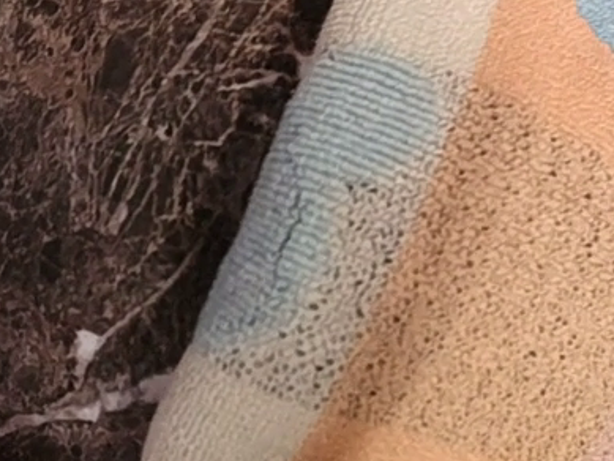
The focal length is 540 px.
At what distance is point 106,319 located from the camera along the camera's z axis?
113 mm

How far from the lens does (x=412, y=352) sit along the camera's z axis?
0.10m

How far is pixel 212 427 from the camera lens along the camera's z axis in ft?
0.31

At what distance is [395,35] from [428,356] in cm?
5.7

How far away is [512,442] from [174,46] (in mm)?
107

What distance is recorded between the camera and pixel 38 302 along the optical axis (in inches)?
4.49

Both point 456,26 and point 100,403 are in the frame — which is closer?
point 456,26

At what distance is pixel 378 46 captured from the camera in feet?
0.29

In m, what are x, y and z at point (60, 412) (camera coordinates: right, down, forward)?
(-0.058, 0.044, 0.115)

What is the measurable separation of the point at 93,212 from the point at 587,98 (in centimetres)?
10.5

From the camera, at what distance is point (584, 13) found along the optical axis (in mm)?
94

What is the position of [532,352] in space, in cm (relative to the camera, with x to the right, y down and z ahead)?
(4.3, 2.2, 9.5)

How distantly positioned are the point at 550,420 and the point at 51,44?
13.6 cm

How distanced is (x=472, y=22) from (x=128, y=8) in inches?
2.89

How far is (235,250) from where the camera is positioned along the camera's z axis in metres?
0.10

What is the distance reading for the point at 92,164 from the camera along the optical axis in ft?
0.37

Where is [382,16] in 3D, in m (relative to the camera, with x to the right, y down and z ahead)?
(0.014, -0.037, 0.089)

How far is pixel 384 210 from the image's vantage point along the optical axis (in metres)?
0.09

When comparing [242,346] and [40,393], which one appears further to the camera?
[40,393]

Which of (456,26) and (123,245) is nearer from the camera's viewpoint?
(456,26)
